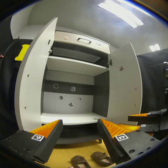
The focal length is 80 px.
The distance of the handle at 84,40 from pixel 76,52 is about 149 millimetres.
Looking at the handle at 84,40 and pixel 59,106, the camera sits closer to the handle at 84,40.
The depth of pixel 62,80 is 691 millimetres.
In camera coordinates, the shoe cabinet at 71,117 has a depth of 522 millimetres.
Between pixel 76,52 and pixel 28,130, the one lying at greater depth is pixel 76,52.
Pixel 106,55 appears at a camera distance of 622 millimetres.
